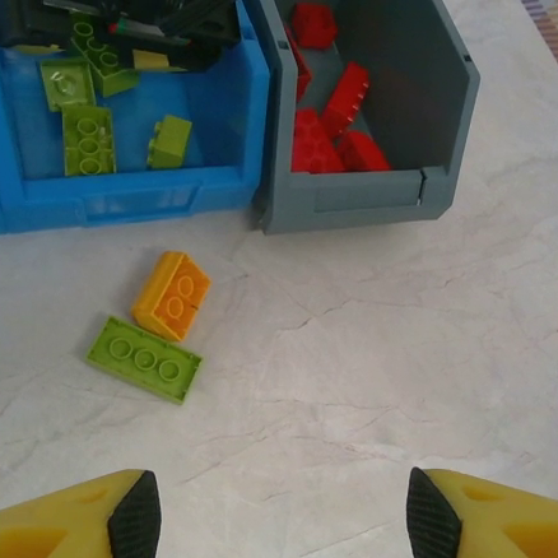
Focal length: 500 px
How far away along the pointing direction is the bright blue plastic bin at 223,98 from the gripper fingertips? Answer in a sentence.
It's 28.3 cm.
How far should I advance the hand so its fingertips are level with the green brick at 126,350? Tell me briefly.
Around 19.3 cm forward.
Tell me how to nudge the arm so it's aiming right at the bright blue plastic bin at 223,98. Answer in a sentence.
Go 3.6 cm to the left and 5.2 cm up.
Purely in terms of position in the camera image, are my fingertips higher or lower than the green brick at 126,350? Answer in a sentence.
In the camera image, the fingertips appear lower than the green brick at 126,350.
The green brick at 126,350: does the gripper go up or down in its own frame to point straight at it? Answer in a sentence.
In the end effector's frame, the vertical direction toward the green brick at 126,350 is down.
